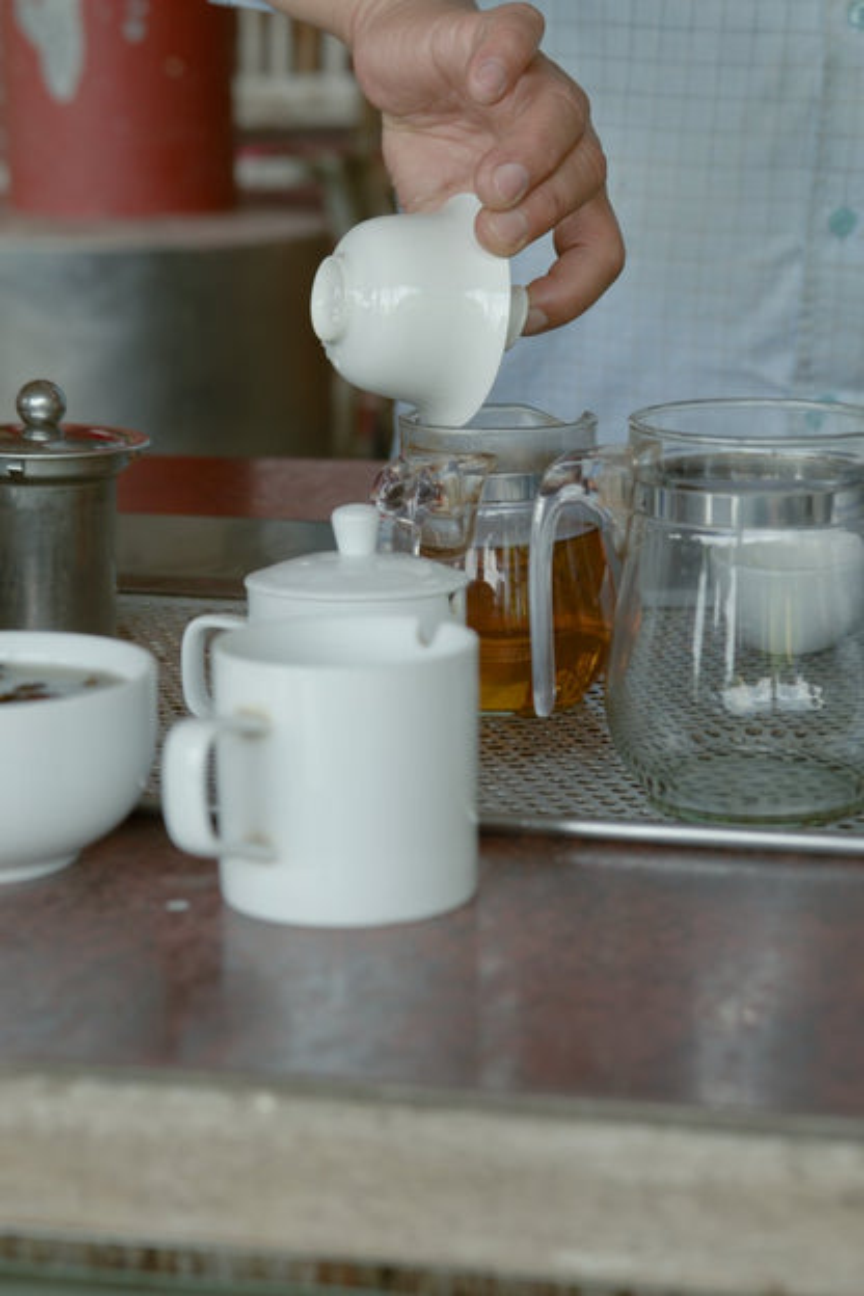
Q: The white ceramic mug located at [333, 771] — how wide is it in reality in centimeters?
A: Around 8.6 cm across.
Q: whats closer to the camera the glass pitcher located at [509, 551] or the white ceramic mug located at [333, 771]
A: The white ceramic mug, by the look of it.
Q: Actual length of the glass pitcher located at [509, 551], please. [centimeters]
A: I'd guess 9.8 cm.
